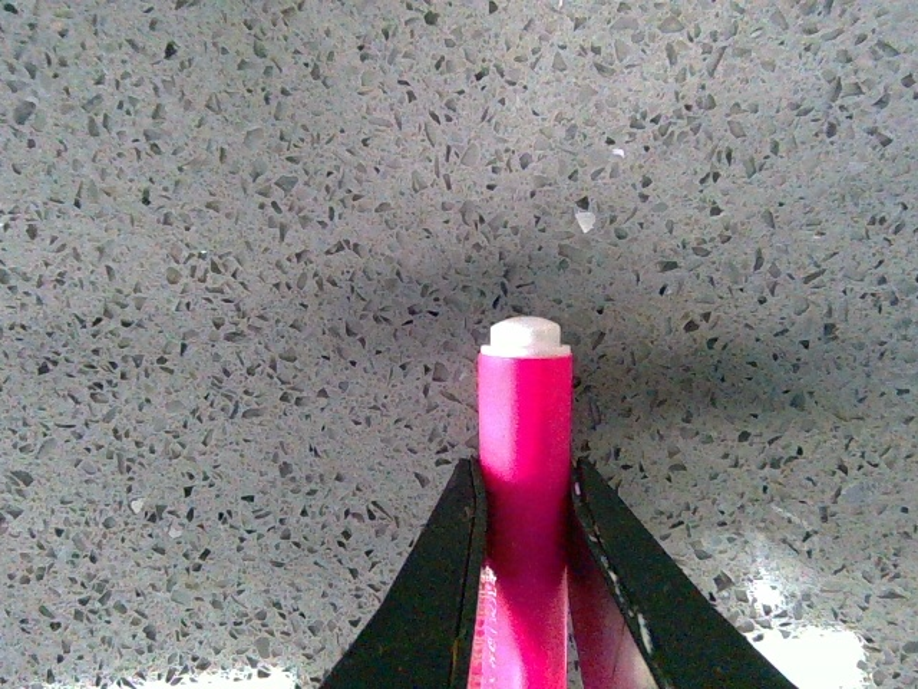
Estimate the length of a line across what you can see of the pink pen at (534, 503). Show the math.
Real size ≈ 1.2 cm
Opposite edges: (489, 502), (566, 504)
Size in the image = sqrt((566 - 489)^2 + (504 - 502)^2) = 77 px
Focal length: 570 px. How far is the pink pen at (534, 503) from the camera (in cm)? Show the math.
Depth = focal length * real size / size in the image = 570 * 1.2 / 77 = 8.9 cm
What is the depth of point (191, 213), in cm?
10.7
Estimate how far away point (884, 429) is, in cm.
10.8
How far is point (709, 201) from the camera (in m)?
0.104
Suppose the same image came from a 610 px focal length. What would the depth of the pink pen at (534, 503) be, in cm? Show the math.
Depth = focal length * real size / size in the image = 610 * 1.2 / 77 = 9.5 cm
